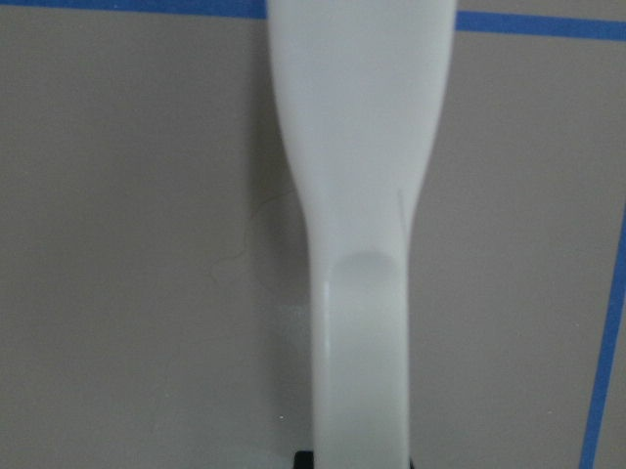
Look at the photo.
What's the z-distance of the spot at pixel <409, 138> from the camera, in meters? approx. 0.126m
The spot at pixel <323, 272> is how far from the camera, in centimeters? approx. 12.4cm
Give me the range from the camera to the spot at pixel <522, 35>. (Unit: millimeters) approx. 247mm
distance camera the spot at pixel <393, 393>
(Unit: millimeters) approx. 124mm
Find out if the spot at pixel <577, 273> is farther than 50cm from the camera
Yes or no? no
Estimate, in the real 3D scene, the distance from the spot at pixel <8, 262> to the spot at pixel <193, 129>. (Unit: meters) approx. 0.129m
